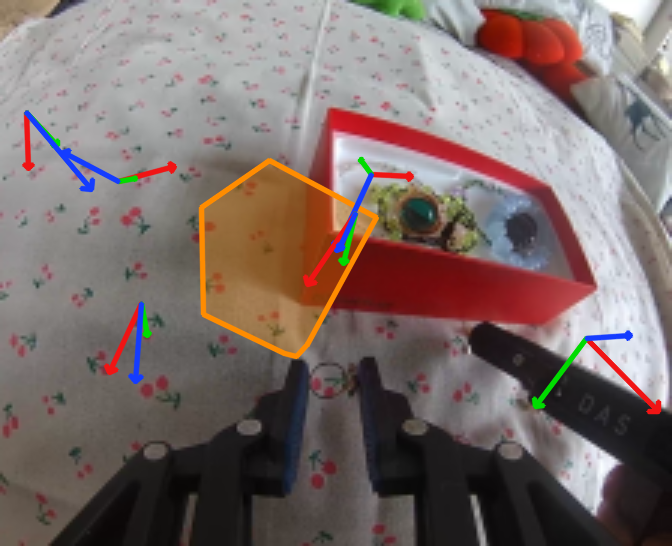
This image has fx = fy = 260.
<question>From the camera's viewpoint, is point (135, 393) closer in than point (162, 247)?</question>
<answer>Yes</answer>
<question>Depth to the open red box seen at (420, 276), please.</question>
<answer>I'd say 134 mm.</answer>
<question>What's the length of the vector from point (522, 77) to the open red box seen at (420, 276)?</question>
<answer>Just about 703 mm.</answer>
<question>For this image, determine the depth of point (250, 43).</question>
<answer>I'd say 251 mm.</answer>
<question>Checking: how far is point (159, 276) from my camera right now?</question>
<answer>130 mm, roughly.</answer>
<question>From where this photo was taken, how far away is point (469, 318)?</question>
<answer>About 175 mm.</answer>
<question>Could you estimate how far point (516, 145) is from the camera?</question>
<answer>I'd estimate 327 mm.</answer>
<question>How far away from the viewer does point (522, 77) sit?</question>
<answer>About 493 mm.</answer>
